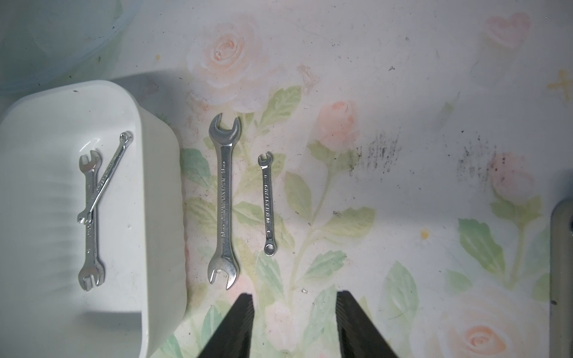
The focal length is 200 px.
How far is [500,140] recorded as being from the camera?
185 millimetres

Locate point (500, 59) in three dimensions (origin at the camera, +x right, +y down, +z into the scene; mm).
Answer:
(202, -111, 191)

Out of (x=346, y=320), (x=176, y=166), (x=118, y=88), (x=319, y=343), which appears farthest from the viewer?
(x=176, y=166)

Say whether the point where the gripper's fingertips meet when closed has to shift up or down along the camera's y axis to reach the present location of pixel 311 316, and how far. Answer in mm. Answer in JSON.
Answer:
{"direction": "down", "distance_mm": 71}

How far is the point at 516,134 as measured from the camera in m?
0.184

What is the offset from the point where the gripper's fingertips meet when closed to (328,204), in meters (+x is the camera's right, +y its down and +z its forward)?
(0.041, -0.031, 0.109)

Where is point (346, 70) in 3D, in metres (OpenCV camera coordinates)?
(0.062, -0.111, 0.211)

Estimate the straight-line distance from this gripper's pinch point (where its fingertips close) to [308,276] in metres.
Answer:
0.114

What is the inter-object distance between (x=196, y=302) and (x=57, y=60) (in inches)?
13.99

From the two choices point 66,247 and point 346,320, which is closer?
point 346,320

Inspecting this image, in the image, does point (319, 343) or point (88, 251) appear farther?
point (88, 251)

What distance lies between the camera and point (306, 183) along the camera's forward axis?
0.209 m

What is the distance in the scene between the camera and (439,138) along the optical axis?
0.633ft

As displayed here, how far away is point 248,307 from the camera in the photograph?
0.085 metres

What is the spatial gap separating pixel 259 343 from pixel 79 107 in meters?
0.291

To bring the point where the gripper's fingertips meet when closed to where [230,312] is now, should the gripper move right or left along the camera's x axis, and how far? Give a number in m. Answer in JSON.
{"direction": "left", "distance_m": 0.023}

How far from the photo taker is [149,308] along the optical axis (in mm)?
155

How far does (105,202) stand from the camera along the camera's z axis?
0.789 ft

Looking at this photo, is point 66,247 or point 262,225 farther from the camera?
point 66,247

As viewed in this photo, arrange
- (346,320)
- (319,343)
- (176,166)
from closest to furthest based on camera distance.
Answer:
(346,320), (319,343), (176,166)

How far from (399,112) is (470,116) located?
63 millimetres

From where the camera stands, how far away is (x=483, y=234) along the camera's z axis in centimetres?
18.1

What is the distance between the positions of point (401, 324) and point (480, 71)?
0.236 m

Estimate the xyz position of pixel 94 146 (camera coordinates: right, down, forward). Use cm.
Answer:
(-24.0, -4.4, 24.9)

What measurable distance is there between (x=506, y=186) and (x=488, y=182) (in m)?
0.015

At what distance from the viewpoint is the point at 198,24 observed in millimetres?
243

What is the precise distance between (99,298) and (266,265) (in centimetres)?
20.2
